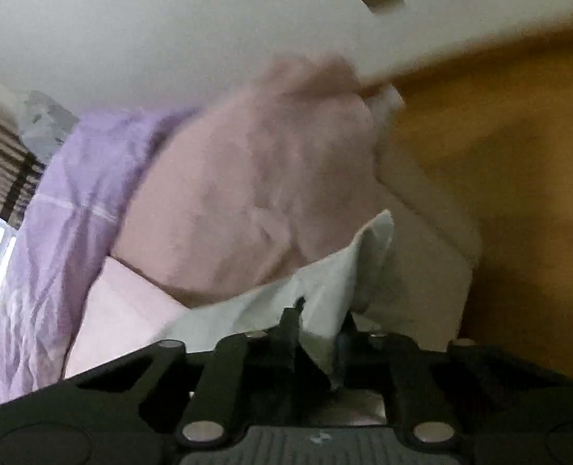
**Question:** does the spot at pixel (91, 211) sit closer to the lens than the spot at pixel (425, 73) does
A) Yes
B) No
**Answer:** A

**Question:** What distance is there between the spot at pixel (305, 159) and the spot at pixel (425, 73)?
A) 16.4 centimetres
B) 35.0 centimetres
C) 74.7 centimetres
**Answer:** C

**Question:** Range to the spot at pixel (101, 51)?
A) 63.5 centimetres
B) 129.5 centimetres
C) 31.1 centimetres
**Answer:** B

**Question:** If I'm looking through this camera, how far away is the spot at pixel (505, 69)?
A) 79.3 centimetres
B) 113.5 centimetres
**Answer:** A

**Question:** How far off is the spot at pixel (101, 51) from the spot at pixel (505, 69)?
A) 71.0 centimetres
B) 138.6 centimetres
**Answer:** B

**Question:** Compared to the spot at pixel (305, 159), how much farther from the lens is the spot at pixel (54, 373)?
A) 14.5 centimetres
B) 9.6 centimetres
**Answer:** B

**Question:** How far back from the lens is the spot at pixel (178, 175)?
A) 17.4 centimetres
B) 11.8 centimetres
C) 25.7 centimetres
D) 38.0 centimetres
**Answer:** D

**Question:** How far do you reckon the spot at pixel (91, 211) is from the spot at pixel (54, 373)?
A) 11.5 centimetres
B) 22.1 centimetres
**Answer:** B

